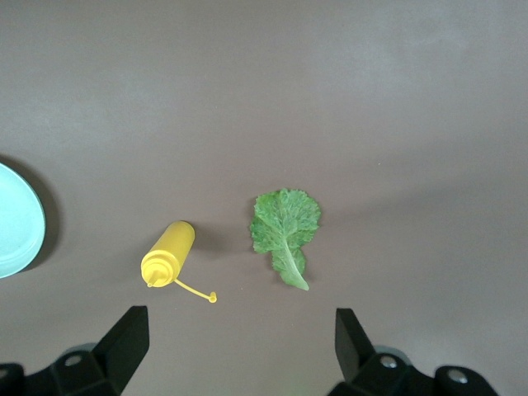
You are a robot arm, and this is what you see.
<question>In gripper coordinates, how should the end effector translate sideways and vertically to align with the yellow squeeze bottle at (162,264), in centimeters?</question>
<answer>Left 11.1 centimeters / down 4.3 centimeters</answer>
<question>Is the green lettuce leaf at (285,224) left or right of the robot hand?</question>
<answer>Right</answer>
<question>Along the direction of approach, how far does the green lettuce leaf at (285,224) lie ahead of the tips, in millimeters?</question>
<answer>354 millimeters</answer>
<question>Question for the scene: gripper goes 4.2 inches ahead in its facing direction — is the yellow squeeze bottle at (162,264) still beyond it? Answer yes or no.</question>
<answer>Yes</answer>
